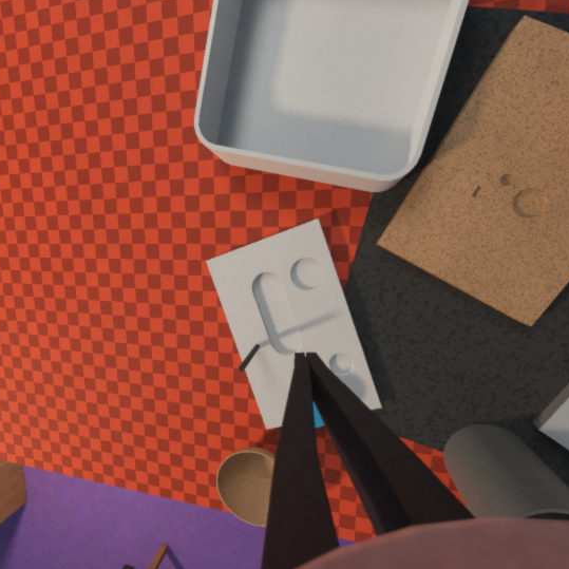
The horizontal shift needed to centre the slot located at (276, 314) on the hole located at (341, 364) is 3.5 inches.
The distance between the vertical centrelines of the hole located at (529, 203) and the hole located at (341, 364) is 8.8 inches.
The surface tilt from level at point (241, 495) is 50°.
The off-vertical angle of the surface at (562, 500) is 0°.
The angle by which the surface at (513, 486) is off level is 90°.
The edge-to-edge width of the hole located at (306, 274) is 1.4 inches.
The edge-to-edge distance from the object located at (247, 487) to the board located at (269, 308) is 0.8 inches.
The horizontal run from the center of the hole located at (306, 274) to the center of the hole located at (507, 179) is 7.6 inches.
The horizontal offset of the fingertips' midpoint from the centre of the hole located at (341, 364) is 2.5 inches.
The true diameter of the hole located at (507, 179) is 0.4 inches.
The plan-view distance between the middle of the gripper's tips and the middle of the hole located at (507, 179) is 8.1 inches.
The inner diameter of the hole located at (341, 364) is 1.0 inches.
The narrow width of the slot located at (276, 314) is 1.4 inches.
